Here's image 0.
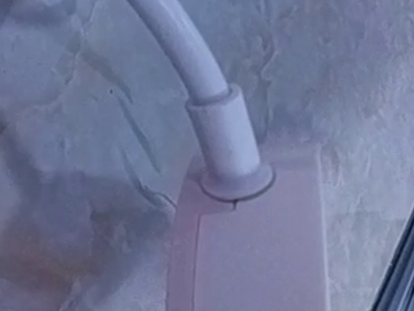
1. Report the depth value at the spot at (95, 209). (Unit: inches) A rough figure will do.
The spot at (95, 209) sits 8 inches from the camera.
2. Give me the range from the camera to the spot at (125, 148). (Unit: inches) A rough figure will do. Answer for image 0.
The spot at (125, 148) lies at roughly 8 inches from the camera.
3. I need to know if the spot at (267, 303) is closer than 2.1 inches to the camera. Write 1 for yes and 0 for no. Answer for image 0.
0
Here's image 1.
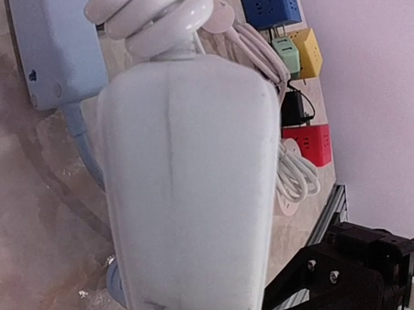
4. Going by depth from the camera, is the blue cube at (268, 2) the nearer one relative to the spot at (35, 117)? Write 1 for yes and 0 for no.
0
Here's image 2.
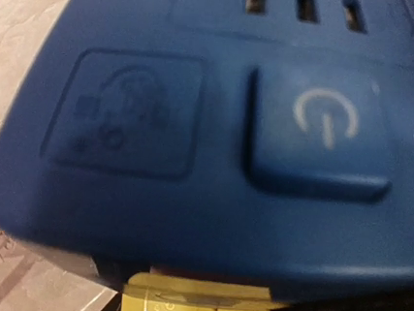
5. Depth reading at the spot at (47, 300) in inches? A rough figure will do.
The spot at (47, 300) lies at roughly 6 inches from the camera.
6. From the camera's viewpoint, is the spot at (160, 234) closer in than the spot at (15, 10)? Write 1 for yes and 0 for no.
1
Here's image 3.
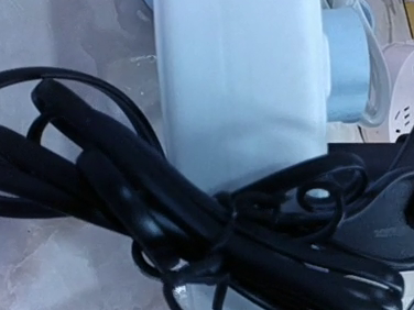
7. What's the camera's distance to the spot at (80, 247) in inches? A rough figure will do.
The photo places the spot at (80, 247) at a depth of 6 inches.
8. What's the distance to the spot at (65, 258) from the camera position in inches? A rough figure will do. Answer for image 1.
The camera sees the spot at (65, 258) at a depth of 7 inches.
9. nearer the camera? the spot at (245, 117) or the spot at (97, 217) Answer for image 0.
Of the spot at (97, 217) and the spot at (245, 117), the one nearer the lens is the spot at (245, 117).
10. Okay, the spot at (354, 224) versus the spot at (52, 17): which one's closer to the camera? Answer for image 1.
From the camera's viewpoint, the closer of the spot at (354, 224) and the spot at (52, 17) is the spot at (52, 17).
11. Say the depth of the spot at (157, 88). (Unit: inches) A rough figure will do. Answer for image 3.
The z-distance from the camera to the spot at (157, 88) is 7 inches.
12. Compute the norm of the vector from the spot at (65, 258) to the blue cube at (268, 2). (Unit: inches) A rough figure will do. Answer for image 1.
Measured point to point, the spot at (65, 258) and the blue cube at (268, 2) are 14 inches apart.
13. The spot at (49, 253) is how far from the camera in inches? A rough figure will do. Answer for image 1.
Along the camera's viewing axis, the spot at (49, 253) is 7 inches out.
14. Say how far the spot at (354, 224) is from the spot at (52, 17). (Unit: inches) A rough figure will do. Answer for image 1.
The distance from the spot at (354, 224) to the spot at (52, 17) is 8 inches.
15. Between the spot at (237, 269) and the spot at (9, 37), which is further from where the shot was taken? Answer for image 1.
Comparing how far the spot at (9, 37) and the spot at (237, 269) are from the camera, the farther is the spot at (9, 37).
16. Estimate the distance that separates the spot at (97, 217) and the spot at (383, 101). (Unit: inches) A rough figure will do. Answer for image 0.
The vector from the spot at (97, 217) to the spot at (383, 101) has a length of 12 inches.
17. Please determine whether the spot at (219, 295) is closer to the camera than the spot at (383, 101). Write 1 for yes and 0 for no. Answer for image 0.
1
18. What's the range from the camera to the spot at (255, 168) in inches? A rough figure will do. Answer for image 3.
Along the camera's viewing axis, the spot at (255, 168) is 3 inches out.
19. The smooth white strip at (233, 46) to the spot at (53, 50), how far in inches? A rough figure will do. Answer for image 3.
A straight line from the smooth white strip at (233, 46) to the spot at (53, 50) would be 4 inches long.
